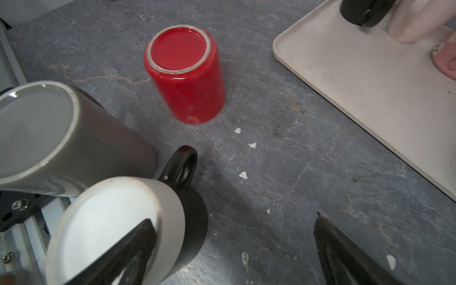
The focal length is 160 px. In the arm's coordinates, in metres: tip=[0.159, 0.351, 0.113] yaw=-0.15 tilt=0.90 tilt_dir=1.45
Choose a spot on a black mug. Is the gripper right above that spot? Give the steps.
Black mug: at (103, 214)
Spot straight below the gripper: (236, 222)
Gap right in the picture ≈ -0.079 m
Gap up in the picture ≈ 0.007 m
Picture right, in the arm's axes = (cos(yaw), sin(yaw)) = (cos(-0.15), sin(-0.15)) = (0.989, -0.149)
Picture up, in the arm's axes = (-sin(yaw), cos(yaw)) = (0.149, 0.989)
Move = gap right × picture right + gap up × picture up = -0.079 × (0.989, -0.149) + 0.007 × (0.149, 0.989) = (-0.077, 0.019) m
New position = tip + move = (0.159, 0.351) + (-0.077, 0.019) = (0.082, 0.370) m
Distance to move = √((-0.077)² + 0.019²) = 0.079 m
Lined up (within 0.02 m)? 0.079 ≥ 0.02, so no
